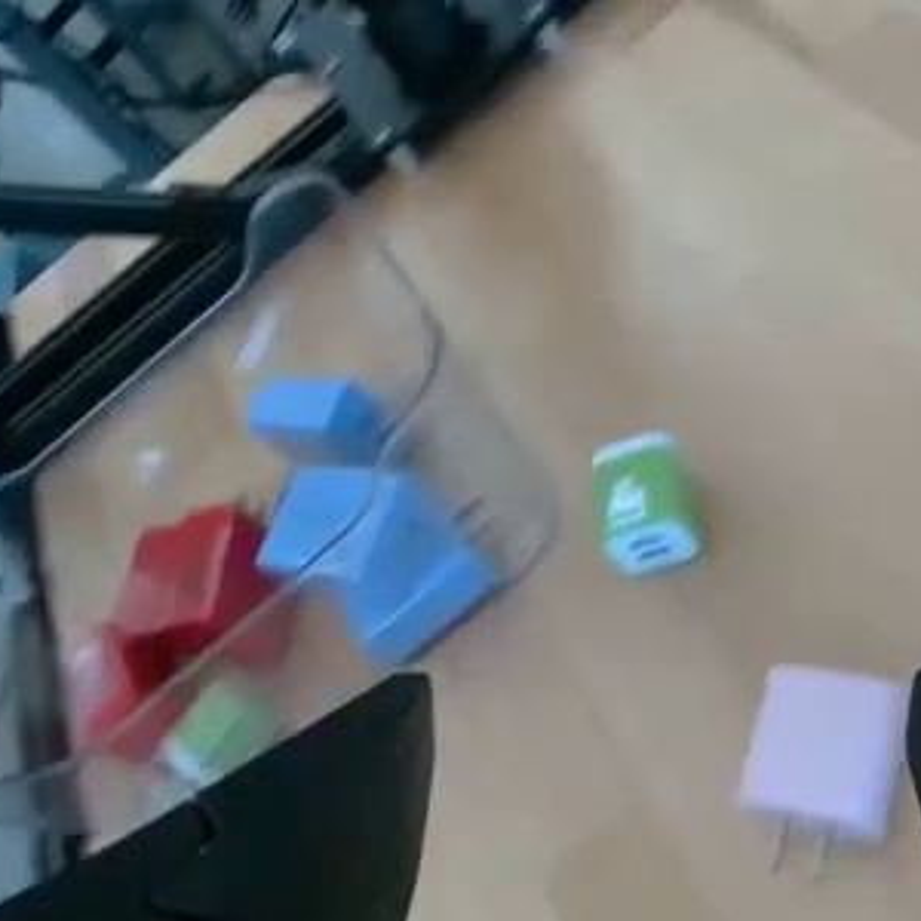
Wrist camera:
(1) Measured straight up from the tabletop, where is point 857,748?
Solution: Around 2.4 cm.
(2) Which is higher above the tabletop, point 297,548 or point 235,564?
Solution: Point 297,548.
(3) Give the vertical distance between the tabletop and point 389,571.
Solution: Around 4.7 cm.
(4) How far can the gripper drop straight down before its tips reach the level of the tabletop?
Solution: Around 21.2 cm.
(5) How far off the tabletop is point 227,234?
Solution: Around 2.9 cm.
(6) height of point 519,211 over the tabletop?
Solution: Around 0.0 cm.
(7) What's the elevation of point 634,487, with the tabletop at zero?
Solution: Around 3.2 cm.
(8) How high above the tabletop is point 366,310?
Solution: Around 0.0 cm.
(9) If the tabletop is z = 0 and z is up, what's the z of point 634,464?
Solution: Around 3.2 cm.
